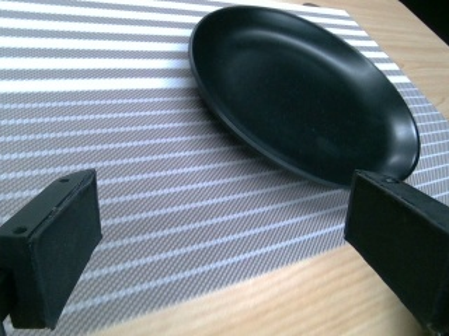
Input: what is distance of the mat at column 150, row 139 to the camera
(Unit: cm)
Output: 20.4
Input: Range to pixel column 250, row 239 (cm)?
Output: 19.1
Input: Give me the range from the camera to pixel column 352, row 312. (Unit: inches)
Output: 7.5
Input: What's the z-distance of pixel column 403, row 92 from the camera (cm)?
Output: 37.8
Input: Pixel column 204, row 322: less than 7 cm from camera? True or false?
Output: False.
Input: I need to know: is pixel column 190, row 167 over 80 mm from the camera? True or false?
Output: True.
